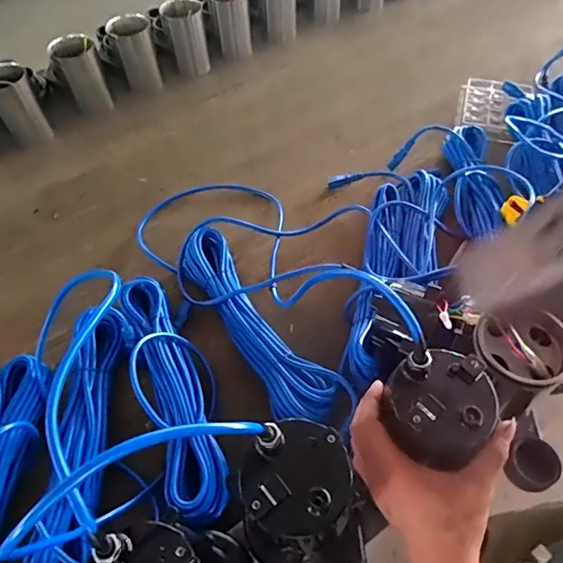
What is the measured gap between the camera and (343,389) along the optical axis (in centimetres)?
58.8

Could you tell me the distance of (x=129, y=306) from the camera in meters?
0.645

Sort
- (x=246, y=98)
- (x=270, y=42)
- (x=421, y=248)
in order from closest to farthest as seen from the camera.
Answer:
(x=421, y=248), (x=246, y=98), (x=270, y=42)

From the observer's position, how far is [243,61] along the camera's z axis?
1109mm

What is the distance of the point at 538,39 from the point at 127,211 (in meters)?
1.103

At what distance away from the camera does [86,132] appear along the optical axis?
3.228ft

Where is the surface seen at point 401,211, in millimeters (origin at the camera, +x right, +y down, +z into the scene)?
(191, -112, 750)

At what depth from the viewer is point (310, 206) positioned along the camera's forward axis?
84.4 cm

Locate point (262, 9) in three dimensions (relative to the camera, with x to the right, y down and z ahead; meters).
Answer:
(-0.046, -0.662, 1.144)

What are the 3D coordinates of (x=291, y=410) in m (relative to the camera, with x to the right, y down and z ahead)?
(0.012, 0.159, 0.577)

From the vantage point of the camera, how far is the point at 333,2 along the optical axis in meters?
1.168

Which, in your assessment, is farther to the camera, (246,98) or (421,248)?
(246,98)

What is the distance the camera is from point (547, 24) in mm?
1193

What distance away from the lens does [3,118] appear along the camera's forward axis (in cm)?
95.3

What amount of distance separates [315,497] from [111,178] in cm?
74.5

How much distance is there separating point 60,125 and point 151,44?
0.867ft

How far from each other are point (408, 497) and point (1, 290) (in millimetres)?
710

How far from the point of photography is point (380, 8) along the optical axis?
1246mm

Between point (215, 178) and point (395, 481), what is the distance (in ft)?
2.166

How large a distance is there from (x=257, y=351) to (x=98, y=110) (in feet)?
2.362

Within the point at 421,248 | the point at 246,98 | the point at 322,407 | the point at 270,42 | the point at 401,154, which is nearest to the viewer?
the point at 322,407

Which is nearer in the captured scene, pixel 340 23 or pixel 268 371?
pixel 268 371

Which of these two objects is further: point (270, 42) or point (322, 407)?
point (270, 42)
